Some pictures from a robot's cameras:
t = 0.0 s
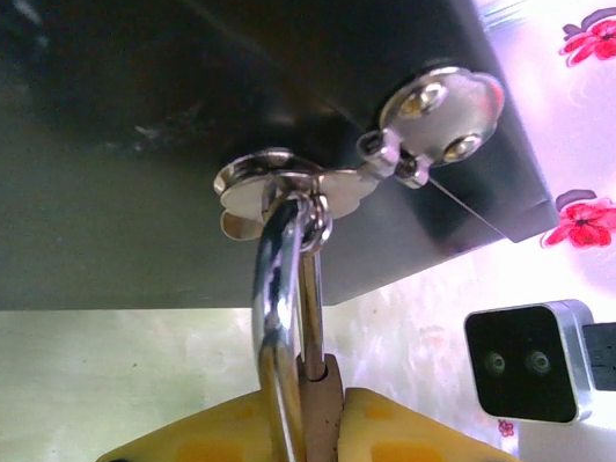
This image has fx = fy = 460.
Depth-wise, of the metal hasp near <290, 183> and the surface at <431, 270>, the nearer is the metal hasp near <290, 183>.
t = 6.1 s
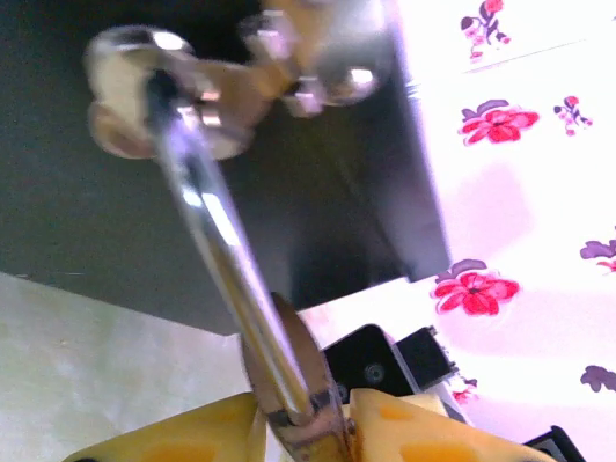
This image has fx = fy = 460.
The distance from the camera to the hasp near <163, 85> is 5cm.
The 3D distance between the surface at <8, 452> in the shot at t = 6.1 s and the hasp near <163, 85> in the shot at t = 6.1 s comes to 12cm.
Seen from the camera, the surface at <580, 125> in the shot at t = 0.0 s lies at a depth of 65cm.
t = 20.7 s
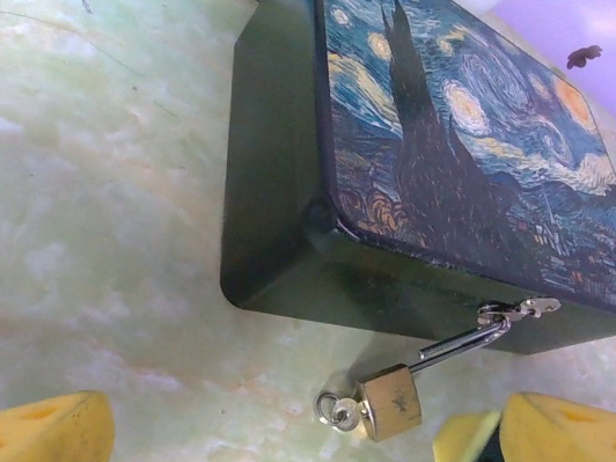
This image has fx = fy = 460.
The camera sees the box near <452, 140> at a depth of 20cm.
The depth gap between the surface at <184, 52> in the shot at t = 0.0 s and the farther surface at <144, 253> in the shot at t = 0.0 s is 4cm.
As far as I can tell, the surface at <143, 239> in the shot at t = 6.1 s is 10cm from the camera.
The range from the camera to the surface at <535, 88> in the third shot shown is 28cm.
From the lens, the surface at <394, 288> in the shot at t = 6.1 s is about 69cm away.
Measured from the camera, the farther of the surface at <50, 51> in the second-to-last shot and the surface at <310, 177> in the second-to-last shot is the surface at <310, 177> in the second-to-last shot.
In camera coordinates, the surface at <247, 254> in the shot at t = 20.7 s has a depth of 19cm.
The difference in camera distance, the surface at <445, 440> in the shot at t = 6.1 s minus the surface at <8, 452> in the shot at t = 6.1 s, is -5cm.
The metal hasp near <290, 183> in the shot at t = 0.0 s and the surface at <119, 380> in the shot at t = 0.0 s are 10cm apart.
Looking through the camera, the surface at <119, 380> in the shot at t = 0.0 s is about 13cm away.
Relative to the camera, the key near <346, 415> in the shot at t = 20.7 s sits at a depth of 21cm.
